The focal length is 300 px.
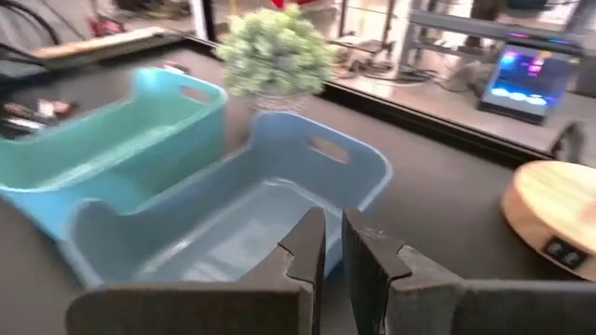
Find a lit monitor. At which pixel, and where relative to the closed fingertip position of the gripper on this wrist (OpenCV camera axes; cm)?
(521, 79), offset (147.9, -61.5, 192.2)

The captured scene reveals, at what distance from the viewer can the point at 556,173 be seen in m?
0.31

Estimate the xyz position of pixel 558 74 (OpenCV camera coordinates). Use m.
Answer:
(1.638, -0.593, 1.918)

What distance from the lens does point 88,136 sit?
0.33 m

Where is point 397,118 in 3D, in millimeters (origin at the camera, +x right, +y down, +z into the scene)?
(142, -73, 452)

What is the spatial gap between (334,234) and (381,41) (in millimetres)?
3195

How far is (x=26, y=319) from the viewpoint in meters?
0.21

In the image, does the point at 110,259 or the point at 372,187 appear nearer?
the point at 110,259

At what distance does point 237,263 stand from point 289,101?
8.52 inches

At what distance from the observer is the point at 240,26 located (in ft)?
1.19

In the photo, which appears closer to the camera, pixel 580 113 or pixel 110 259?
pixel 110 259

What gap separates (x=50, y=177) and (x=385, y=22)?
3.23 meters

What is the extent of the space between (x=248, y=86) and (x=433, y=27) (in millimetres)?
2374

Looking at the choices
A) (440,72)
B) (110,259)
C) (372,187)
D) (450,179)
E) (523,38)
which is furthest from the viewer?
(440,72)

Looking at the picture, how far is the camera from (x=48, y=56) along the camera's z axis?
559 mm

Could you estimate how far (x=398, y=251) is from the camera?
7.0 centimetres

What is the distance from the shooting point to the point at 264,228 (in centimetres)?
27.8

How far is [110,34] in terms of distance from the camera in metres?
2.29
